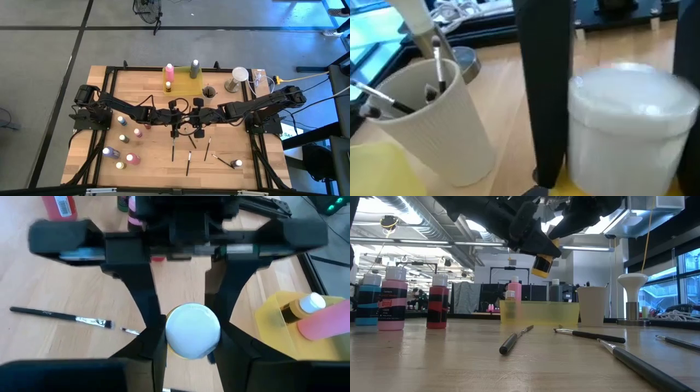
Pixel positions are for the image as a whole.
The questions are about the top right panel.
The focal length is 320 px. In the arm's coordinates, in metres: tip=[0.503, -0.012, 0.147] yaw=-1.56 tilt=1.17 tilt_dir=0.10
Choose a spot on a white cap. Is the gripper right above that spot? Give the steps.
White cap: at (632, 126)
Spot straight below the gripper: (600, 192)
Offset right in the image ≈ 0.011 m
Offset up in the image ≈ -0.024 m, ignoring height (the point only appears above the landing spot because of the viewpoint)
Image right, in the arm's axes = (cos(yaw), sin(yaw)) = (cos(-1.56), sin(-1.56)) = (0.011, -1.000)
Image up, in the arm's axes = (-sin(yaw), cos(yaw)) = (1.000, 0.011)
Move = offset right × image right + offset up × image up = 0.011 × (0.011, -1.000) + (-0.024) × (1.000, 0.011) = (-0.024, -0.011) m
Goal = tip + move = (0.503, -0.012) + (-0.024, -0.011) = (0.479, -0.023) m
Distance to move = √((-0.024)² + (-0.011)²) = 0.026 m
Lined up (within 0.02 m)? 0.026 ≥ 0.02, so no
